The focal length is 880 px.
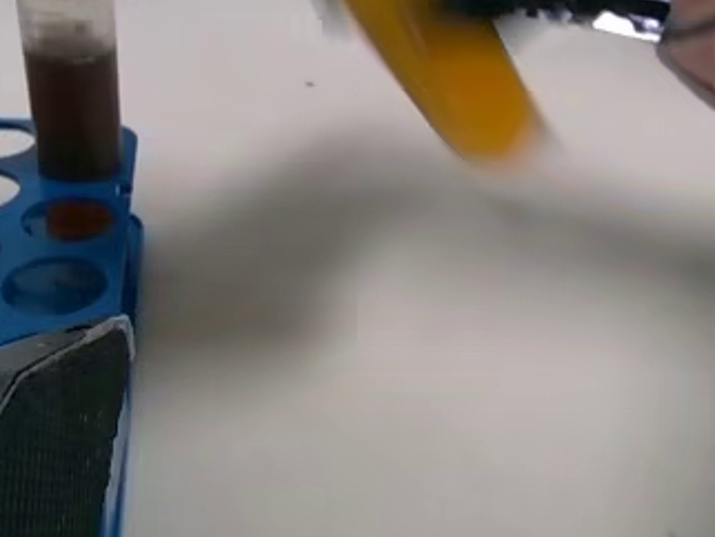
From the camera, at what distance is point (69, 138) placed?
0.28m

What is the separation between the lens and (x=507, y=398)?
0.28 m

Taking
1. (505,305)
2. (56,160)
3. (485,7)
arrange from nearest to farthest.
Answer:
(485,7), (56,160), (505,305)

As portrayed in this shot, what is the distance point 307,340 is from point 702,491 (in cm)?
13.3

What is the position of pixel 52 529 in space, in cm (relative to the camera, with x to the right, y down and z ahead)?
(-2.7, 2.3, 7.7)

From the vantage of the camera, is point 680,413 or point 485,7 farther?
point 680,413

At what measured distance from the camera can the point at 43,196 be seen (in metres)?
0.28

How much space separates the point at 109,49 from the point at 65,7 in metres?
0.02

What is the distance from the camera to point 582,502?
0.25 metres

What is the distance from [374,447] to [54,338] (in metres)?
0.18

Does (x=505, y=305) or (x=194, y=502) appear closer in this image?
(x=194, y=502)

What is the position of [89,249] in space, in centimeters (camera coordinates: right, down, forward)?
(-7.8, -0.6, 25.8)

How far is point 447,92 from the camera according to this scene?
21.6 centimetres

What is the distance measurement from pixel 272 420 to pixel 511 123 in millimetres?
113

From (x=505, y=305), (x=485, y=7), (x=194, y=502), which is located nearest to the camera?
(x=485, y=7)

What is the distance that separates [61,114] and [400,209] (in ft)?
0.50

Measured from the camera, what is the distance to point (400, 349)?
300 millimetres

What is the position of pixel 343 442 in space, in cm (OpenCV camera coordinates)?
(-0.4, 5.2, 26.1)

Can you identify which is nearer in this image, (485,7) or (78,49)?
(485,7)

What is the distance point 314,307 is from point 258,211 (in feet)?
0.21

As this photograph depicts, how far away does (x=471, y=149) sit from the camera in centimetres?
23.3

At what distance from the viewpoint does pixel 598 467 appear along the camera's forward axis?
26.4cm

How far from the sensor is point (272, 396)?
274 millimetres
